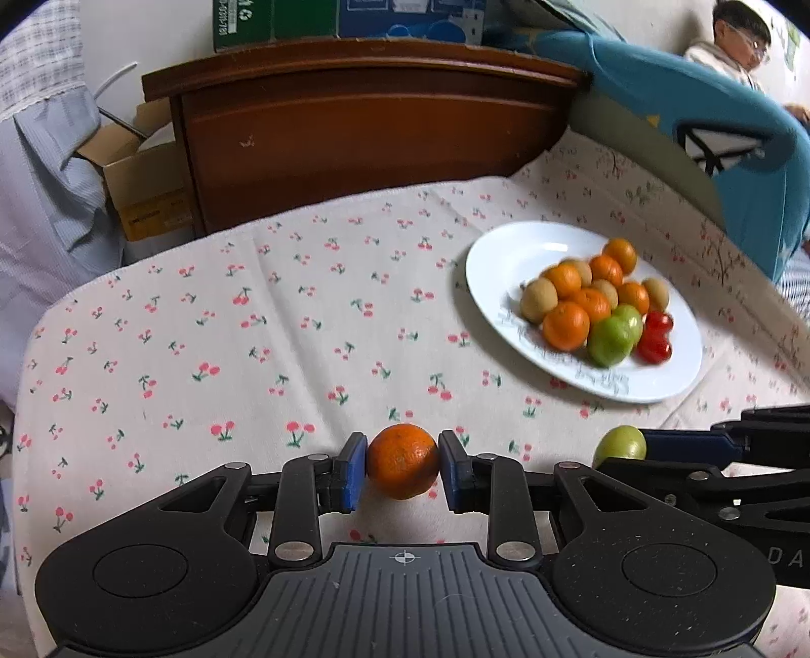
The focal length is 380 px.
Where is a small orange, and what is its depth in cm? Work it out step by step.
Location: (403, 459)
Edge pixels: (402, 423), (402, 500)
Size in pixels = 500 − 423 = 77 px
Actual size ≈ 3.0 cm
Depth = focal length × actual size / size in pixels = 380 × 3.0 / 77 = 14.8 cm
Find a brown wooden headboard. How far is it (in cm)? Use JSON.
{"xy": [374, 132], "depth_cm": 34.5}
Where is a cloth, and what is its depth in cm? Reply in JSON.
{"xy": [203, 323], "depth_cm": 23.0}
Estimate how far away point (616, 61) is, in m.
0.287
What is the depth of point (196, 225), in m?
0.355
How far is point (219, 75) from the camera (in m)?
0.236
